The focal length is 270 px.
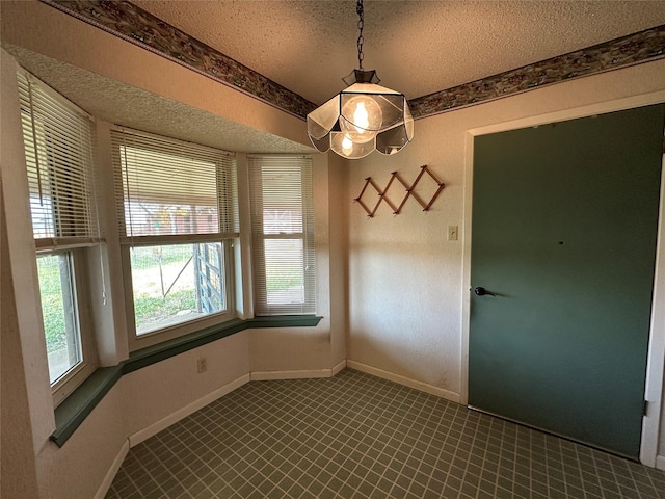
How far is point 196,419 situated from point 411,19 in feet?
8.87

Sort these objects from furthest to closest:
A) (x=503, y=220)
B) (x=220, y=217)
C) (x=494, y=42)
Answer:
(x=220, y=217), (x=503, y=220), (x=494, y=42)

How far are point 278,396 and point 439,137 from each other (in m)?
2.33

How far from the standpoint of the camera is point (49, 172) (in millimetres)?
1201

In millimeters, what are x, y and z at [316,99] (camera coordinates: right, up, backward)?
(-123, 1146, -2045)

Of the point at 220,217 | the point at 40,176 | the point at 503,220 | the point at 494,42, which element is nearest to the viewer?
the point at 40,176

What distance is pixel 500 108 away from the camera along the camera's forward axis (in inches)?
68.5

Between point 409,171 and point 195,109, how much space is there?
1490mm

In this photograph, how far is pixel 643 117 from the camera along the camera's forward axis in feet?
4.53

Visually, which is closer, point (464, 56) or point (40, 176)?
point (40, 176)

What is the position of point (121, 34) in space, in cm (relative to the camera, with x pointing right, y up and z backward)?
(-88, 89, -111)

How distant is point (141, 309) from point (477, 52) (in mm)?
2569

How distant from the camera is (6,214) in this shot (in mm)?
871

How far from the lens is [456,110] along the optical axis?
1.89m

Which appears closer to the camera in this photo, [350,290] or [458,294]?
[458,294]

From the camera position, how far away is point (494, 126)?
1.76 m

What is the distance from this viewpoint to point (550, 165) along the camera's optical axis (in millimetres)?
1600

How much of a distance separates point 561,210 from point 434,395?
5.20 feet

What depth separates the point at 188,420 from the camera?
1.87 metres

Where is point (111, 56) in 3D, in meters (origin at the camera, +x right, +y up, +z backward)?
(-0.90, 0.78, -1.09)

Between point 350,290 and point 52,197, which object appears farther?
point 350,290

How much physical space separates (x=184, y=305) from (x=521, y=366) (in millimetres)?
2402

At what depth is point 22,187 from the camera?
97 centimetres
